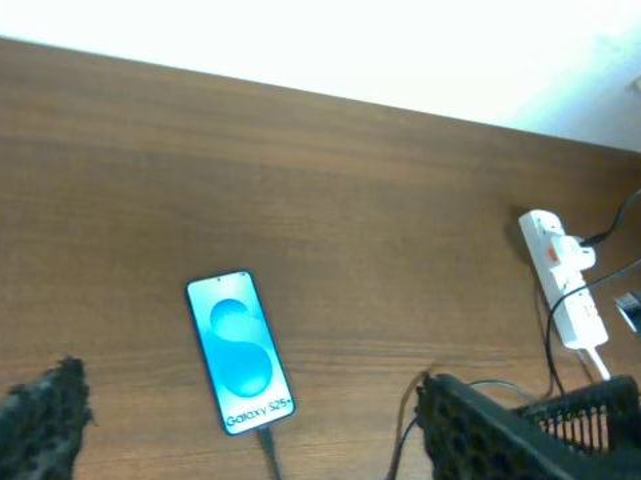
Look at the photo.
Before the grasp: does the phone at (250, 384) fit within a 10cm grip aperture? yes
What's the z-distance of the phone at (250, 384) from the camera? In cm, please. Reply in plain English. As far as I can tell, the phone at (250, 384) is 43.4cm from the camera.
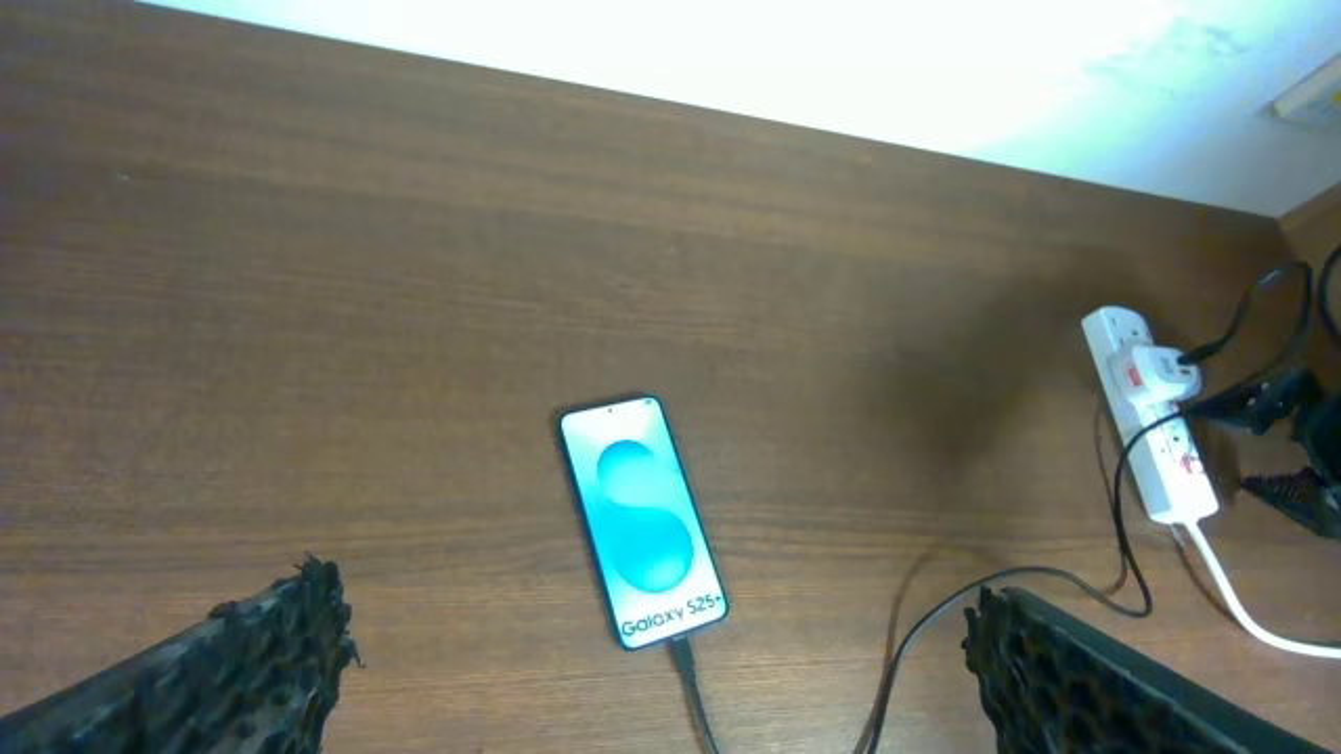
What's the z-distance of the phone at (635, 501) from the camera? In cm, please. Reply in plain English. As far as I can tell, the phone at (635, 501) is 45.3cm from the camera.
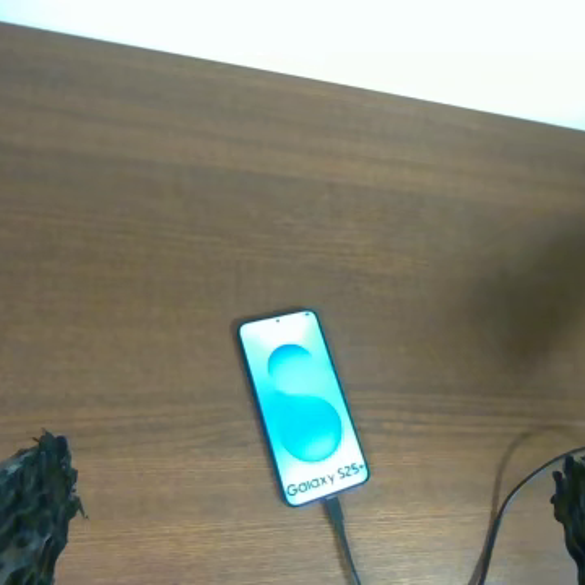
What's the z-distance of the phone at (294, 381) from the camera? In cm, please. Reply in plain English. As far as I can tell, the phone at (294, 381) is 45.7cm from the camera.
